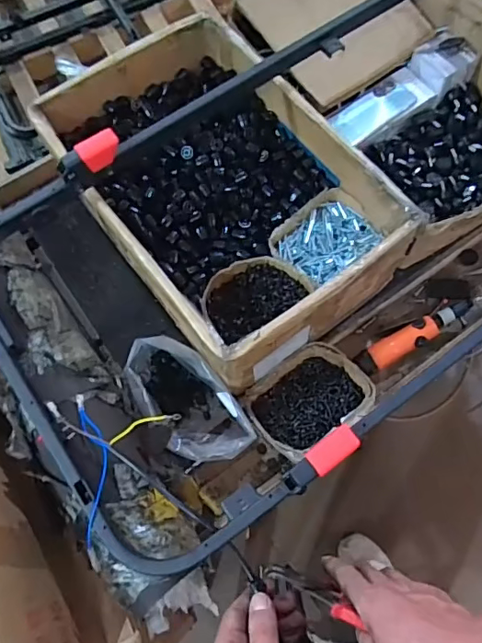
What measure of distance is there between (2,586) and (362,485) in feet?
3.45

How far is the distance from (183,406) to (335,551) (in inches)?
30.59

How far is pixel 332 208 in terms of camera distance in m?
0.85

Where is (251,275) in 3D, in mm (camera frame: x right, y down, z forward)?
(17, -72, 809)

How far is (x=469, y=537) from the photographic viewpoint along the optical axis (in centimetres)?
131.9

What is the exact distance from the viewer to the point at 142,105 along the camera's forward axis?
2.950 ft

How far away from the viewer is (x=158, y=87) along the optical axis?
2.986 feet

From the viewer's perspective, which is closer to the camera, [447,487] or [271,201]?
[271,201]

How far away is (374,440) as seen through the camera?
4.601 ft

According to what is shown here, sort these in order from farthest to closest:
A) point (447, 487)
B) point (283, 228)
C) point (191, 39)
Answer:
1. point (447, 487)
2. point (191, 39)
3. point (283, 228)

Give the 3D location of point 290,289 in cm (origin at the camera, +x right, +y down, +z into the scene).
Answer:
(7.5, -4.9, 78.4)

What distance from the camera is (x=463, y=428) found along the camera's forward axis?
4.498 feet

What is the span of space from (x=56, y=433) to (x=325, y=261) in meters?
0.47

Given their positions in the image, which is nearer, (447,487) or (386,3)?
(386,3)

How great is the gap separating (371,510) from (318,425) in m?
0.76

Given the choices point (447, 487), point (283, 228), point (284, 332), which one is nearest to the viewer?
point (284, 332)

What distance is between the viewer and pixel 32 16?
1886 mm

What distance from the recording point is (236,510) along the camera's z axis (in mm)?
532

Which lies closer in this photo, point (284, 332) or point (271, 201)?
point (284, 332)

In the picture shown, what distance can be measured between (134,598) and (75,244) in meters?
0.60

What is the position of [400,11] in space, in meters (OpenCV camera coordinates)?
(0.281, -0.545, 0.909)

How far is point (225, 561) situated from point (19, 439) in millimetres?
875

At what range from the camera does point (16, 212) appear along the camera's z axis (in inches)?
26.76
